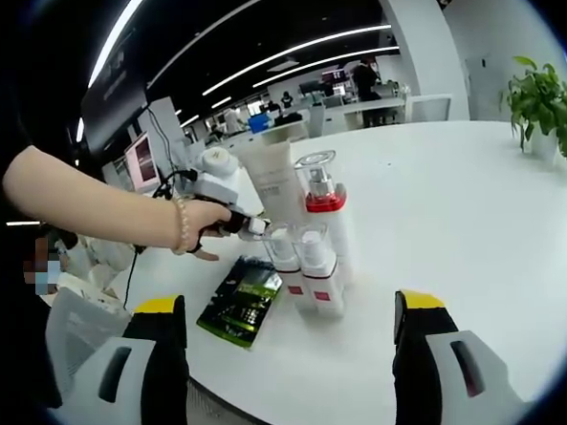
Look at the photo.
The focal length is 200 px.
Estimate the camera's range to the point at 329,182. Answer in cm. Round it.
18 centimetres
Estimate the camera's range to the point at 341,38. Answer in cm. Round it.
351 centimetres
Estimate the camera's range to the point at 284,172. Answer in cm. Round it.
20 centimetres
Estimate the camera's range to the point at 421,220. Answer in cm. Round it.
28 centimetres
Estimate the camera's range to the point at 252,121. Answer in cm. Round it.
273 centimetres
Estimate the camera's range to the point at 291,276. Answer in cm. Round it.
19 centimetres
